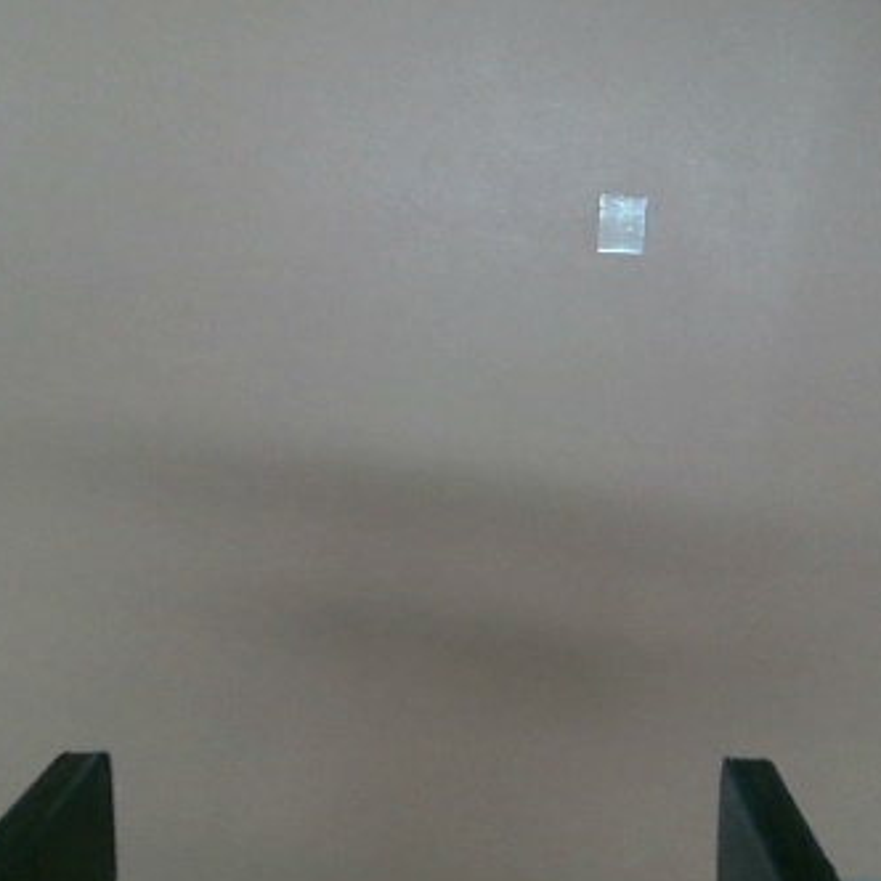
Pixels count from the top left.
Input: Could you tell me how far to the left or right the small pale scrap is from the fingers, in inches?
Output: Measured sideways from the fingers, the position of the small pale scrap is 3.2 inches to the right.
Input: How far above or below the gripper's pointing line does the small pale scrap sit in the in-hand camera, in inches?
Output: The vertical component of the small pale scrap's offset from the gripper axis, in the wrist image, is 4.9 inches up.
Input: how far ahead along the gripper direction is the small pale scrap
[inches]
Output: Along the gripper's pointing direction, the small pale scrap lies ahead of the fingertips by 15.0 inches.
